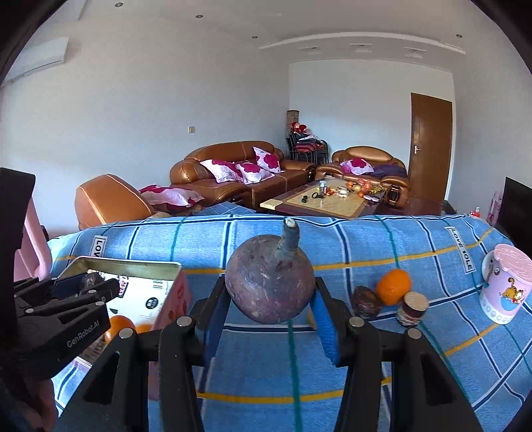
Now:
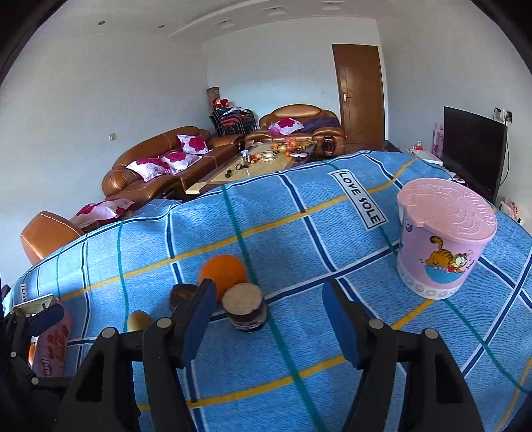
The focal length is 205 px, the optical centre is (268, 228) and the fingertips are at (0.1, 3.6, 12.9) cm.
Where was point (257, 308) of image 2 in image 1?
[426, 308]
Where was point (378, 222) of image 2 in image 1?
[471, 269]
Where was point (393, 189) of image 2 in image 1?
[479, 248]
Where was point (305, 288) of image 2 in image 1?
[436, 304]
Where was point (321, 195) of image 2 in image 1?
[443, 242]
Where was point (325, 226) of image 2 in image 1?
[444, 264]
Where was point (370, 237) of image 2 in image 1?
[466, 279]
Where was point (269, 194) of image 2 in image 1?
[414, 233]
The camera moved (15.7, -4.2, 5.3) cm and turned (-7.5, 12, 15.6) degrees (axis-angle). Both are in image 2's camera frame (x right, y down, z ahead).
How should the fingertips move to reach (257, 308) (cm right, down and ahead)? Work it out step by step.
In image 1: (426, 308)
Lens distortion: too large to triangulate
Estimated depth ≈ 14.7 cm
Right of the camera ≈ -0.8 cm
Down from the camera ≈ 6.0 cm
Offset = (right, down, depth) - fingertips = (-0.8, 6.0, 14.7) - (0.1, 3.6, 12.9) = (-0.9, 2.4, 1.8) cm
Between the fingers? no
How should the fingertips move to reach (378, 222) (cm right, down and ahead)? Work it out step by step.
In image 1: (471, 269)
Lens distortion: too large to triangulate
Estimated depth ≈ 22.0 cm
Right of the camera ≈ 13.1 cm
Down from the camera ≈ -0.8 cm
Offset = (right, down, depth) - fingertips = (13.1, -0.8, 22.0) - (0.1, 3.6, 12.9) = (13.0, -4.4, 9.1) cm
Between the fingers? no
